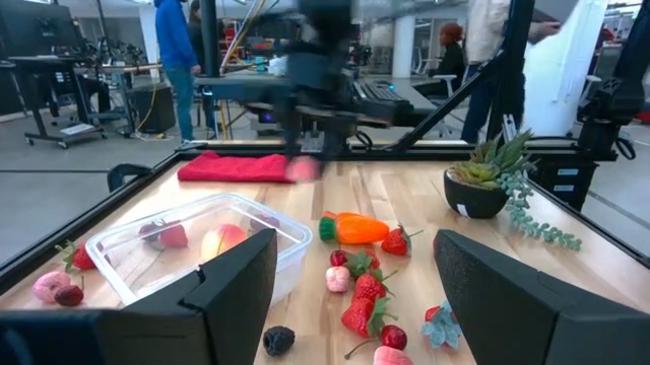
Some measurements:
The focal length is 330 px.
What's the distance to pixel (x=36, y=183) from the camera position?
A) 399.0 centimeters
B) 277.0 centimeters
B) 277.0 centimeters
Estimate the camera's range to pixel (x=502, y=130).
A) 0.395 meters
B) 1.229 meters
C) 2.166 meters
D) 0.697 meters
D) 0.697 meters
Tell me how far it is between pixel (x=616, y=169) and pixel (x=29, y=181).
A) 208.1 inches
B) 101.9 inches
A) 208.1 inches
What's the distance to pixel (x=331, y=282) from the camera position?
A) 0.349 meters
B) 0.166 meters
A) 0.349 meters
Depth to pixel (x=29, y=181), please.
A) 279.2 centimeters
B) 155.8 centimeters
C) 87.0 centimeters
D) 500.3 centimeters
A) 279.2 centimeters
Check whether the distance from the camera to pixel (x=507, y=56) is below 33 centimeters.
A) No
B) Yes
A) No
